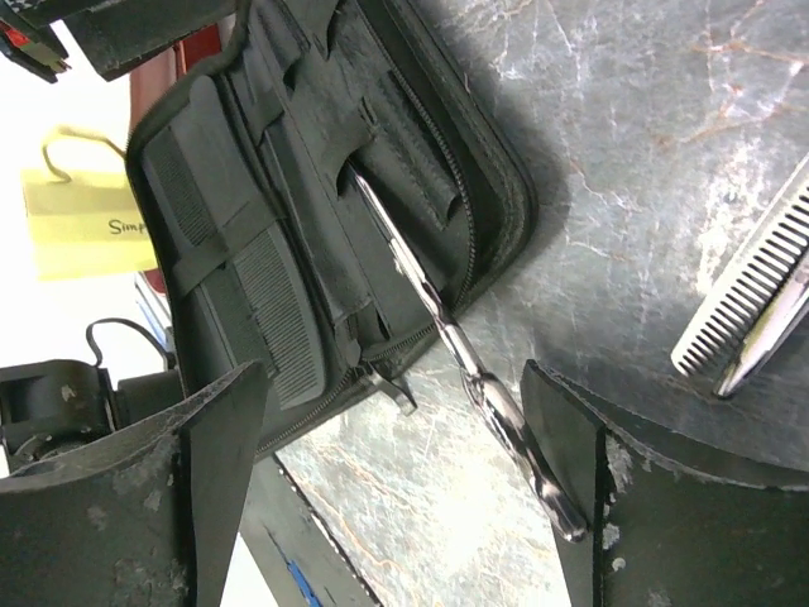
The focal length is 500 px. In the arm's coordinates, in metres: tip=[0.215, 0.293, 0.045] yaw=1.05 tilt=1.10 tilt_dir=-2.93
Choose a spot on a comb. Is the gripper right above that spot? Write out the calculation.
Comb: pixel (754, 277)
Where the gripper would land: (479, 355)
Offset right in the image ≈ 0.081 m
Offset up in the image ≈ 0.032 m
Image right, in the arm's axes = (cos(yaw), sin(yaw)) = (cos(1.05), sin(1.05)) = (0.498, 0.867)
Image up, in the arm's axes = (-sin(yaw), cos(yaw)) = (-0.867, 0.498)
Move = offset right × image right + offset up × image up = 0.081 × (0.498, 0.867) + 0.032 × (-0.867, 0.498) = (0.013, 0.086) m
New position = tip + move = (0.215, 0.293) + (0.013, 0.086) = (0.228, 0.379) m
Length of the move = √(0.013² + 0.086²) = 0.087 m
Lined up (within 0.02 m)? 0.087 ≥ 0.02, so no
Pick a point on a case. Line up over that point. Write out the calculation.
Case: pixel (282, 277)
Where the gripper would land: (479, 355)
Offset right in the image ≈ -0.108 m
Offset up in the image ≈ 0.022 m
Image right, in the arm's axes = (cos(yaw), sin(yaw)) = (cos(1.05), sin(1.05)) = (0.498, 0.867)
Image up, in the arm's axes = (-sin(yaw), cos(yaw)) = (-0.867, 0.498)
Move = offset right × image right + offset up × image up = -0.108 × (0.498, 0.867) + 0.022 × (-0.867, 0.498) = (-0.073, -0.083) m
New position = tip + move = (0.215, 0.293) + (-0.073, -0.083) = (0.142, 0.210) m
Length of the move = √((-0.073)² + (-0.083)²) = 0.111 m
Lined up already (within 0.02 m)? 0.111 ≥ 0.02, so no
